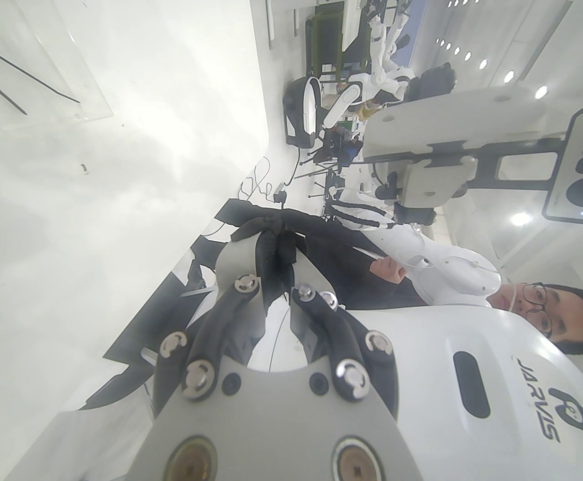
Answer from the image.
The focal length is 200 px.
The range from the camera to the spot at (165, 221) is 36 cm.
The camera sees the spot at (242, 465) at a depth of 5 cm.
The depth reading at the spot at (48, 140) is 21 cm.
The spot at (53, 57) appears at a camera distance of 20 cm.
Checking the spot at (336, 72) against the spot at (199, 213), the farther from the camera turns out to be the spot at (336, 72).
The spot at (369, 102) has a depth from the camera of 222 cm.
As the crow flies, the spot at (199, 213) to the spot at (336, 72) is 340 cm.
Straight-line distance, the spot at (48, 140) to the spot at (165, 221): 17 cm.
